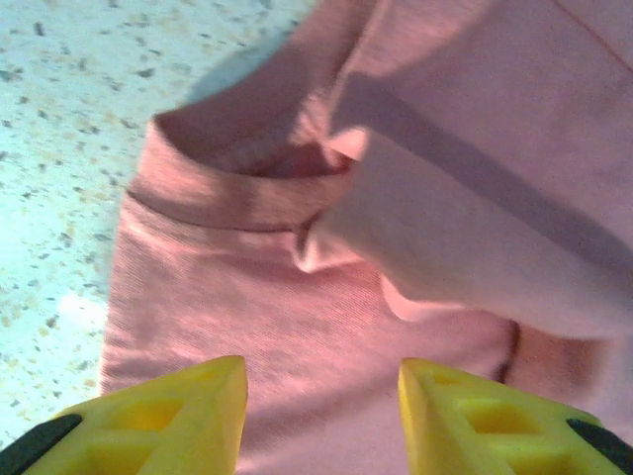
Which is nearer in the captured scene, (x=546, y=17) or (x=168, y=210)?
(x=168, y=210)

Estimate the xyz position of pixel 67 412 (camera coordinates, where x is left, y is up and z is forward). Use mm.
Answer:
(43, -30, 65)

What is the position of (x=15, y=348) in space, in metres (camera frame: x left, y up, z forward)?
(0.094, -0.035, 0.119)

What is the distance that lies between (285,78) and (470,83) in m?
0.06

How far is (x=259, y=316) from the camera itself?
0.13 m

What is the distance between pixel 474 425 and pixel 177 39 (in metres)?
0.12

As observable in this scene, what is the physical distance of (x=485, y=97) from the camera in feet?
0.44

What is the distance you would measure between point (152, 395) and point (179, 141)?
0.07 meters

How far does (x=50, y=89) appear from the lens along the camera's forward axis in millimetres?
108

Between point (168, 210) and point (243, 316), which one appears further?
point (243, 316)

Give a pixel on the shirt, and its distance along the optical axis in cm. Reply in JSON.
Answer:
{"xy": [227, 317], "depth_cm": 13.1}

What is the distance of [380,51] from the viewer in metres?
0.12

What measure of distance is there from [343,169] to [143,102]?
6.4 centimetres

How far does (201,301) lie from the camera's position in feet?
0.42

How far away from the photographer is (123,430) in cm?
6.0

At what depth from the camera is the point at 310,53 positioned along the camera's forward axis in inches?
4.68

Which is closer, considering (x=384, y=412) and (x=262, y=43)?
(x=262, y=43)

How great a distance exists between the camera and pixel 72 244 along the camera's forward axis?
11.7 centimetres
